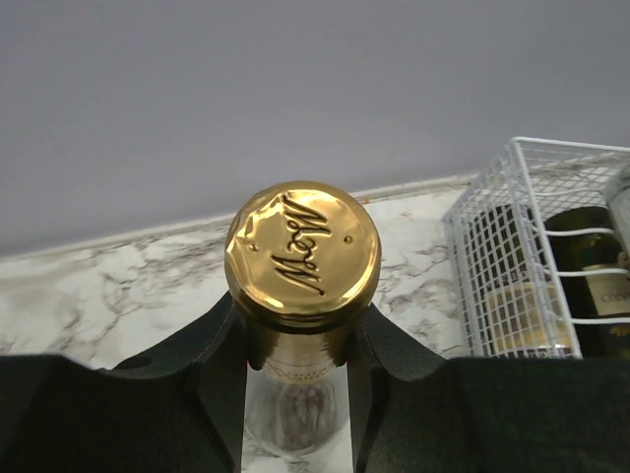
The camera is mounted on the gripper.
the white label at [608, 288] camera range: 37 cm
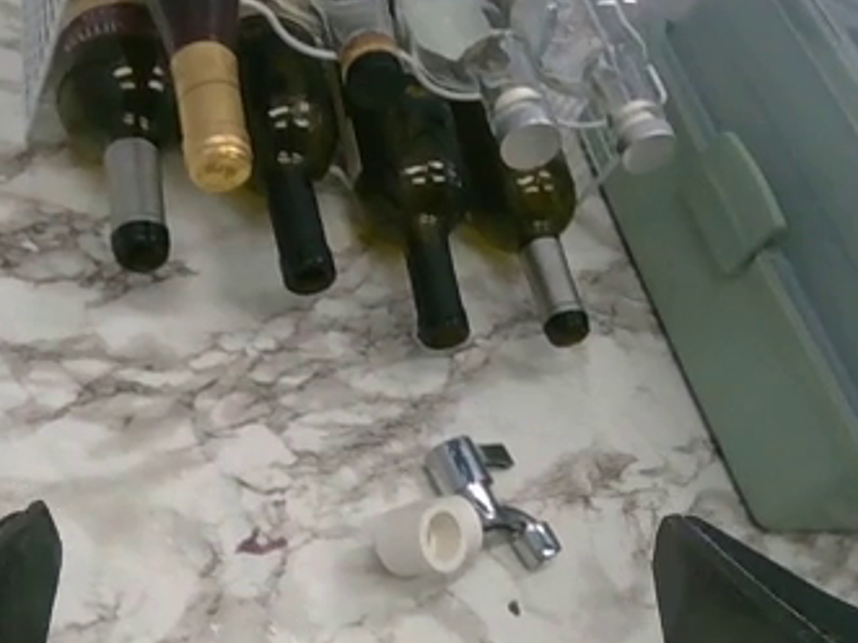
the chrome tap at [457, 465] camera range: 56 cm
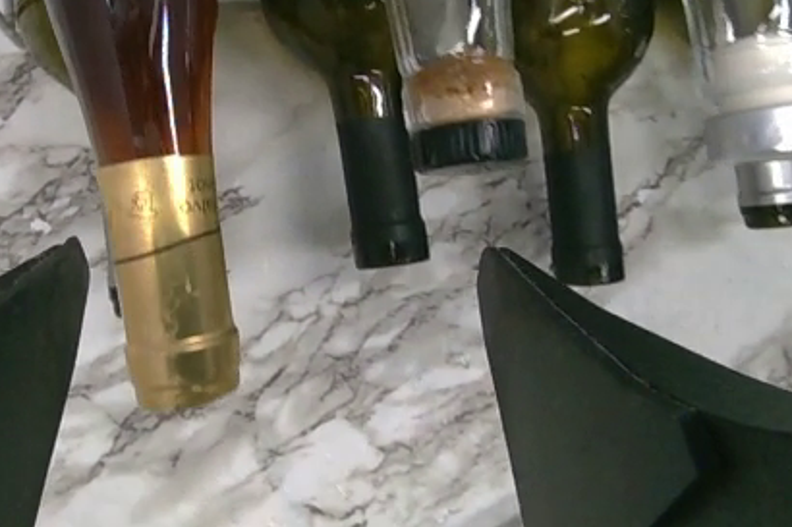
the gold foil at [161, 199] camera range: 19 cm
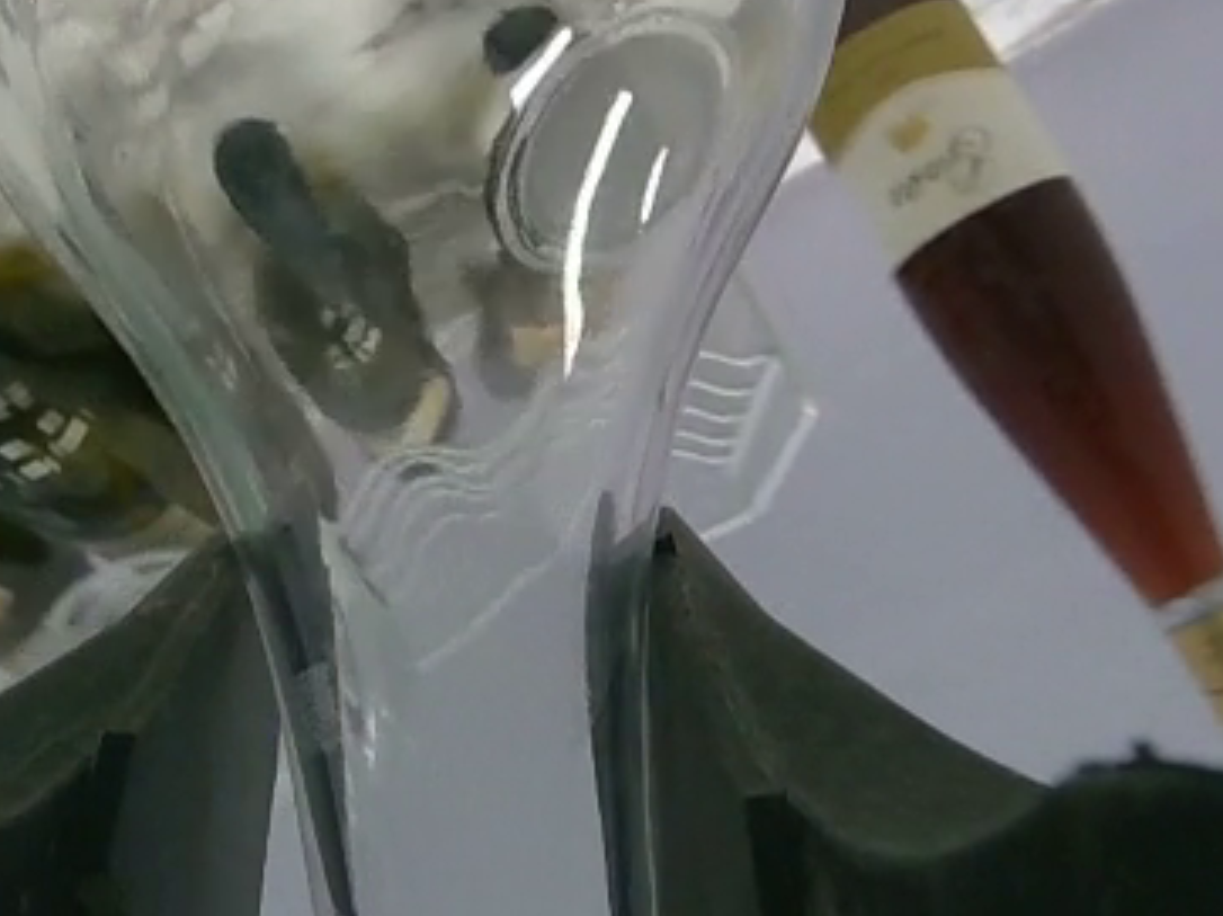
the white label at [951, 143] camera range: 48 cm
